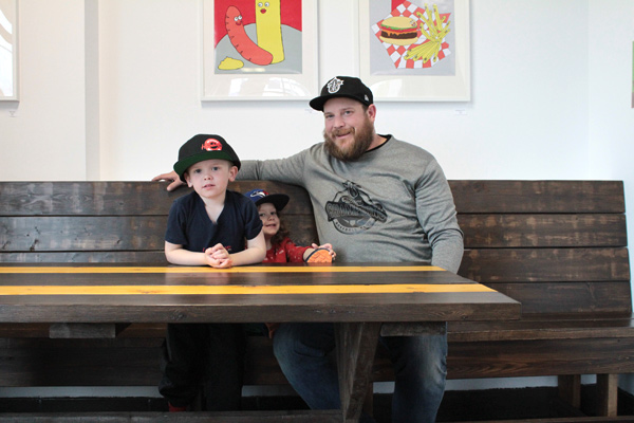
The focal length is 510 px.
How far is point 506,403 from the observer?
8.21 ft

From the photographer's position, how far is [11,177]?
251 cm

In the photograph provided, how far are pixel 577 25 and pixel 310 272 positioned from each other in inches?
86.2

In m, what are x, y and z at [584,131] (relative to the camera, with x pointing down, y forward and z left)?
(-0.42, 2.71, -1.42)

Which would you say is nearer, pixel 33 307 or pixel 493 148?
pixel 33 307

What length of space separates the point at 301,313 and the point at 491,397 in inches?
74.1

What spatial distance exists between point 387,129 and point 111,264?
1.56m

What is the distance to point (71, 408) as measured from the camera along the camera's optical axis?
7.75 feet

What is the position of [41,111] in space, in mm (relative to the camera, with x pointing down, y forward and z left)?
(-482, 2477, 1328)

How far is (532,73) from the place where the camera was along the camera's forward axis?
106 inches

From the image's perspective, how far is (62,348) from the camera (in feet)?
6.42

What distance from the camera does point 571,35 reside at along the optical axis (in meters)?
2.70

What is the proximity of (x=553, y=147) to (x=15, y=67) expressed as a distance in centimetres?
273

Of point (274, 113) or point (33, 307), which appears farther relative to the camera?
point (274, 113)

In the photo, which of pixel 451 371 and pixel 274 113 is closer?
pixel 451 371

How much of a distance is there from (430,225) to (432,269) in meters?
0.42

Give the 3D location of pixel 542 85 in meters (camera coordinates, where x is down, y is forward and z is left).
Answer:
(-0.66, 2.70, -1.19)

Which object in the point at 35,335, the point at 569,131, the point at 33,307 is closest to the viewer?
the point at 33,307

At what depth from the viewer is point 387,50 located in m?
2.61

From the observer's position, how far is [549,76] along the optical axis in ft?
8.86

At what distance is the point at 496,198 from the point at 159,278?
1.55 m

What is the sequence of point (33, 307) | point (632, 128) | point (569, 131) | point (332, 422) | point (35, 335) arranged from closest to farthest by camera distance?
point (33, 307) < point (332, 422) < point (35, 335) < point (632, 128) < point (569, 131)

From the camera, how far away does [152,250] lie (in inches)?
85.6
